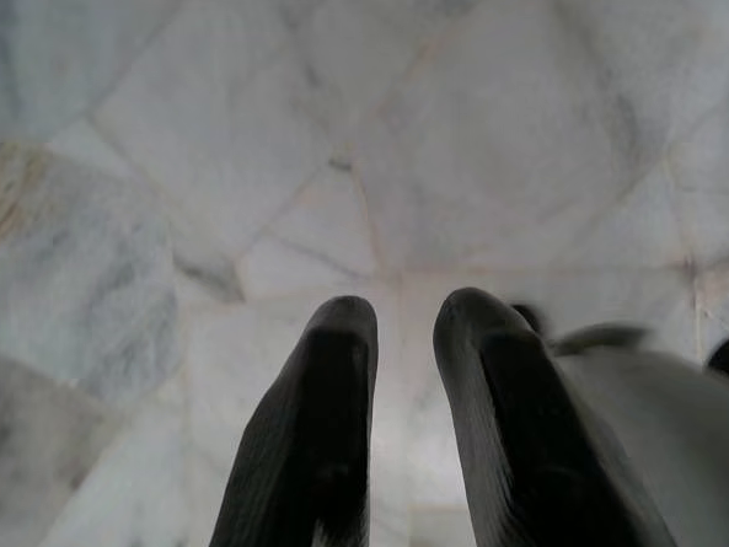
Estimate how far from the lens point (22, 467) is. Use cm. 79.6 centimeters
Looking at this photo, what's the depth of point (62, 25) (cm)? 82.3 centimeters
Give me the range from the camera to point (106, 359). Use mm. 742 millimeters
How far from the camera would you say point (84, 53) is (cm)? 80.1 centimeters
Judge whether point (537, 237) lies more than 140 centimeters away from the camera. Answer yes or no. no
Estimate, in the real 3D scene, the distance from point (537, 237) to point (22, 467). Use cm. 86.0 centimeters
